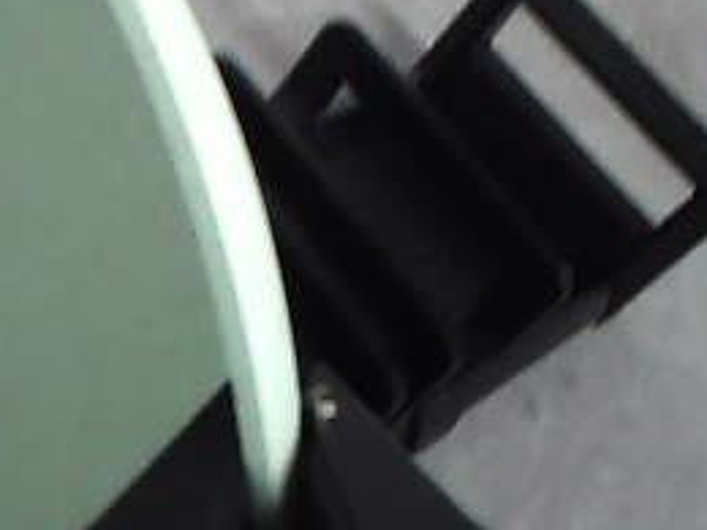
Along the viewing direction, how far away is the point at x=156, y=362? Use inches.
approximately 5.6 inches
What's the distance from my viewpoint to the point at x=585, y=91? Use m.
approximately 0.550 meters
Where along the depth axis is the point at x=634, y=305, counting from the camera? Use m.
approximately 0.478 meters
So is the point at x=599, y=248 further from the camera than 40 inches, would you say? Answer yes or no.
no
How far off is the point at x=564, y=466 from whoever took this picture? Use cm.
approximately 41.1 centimeters
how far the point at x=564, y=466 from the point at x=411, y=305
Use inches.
approximately 5.2 inches
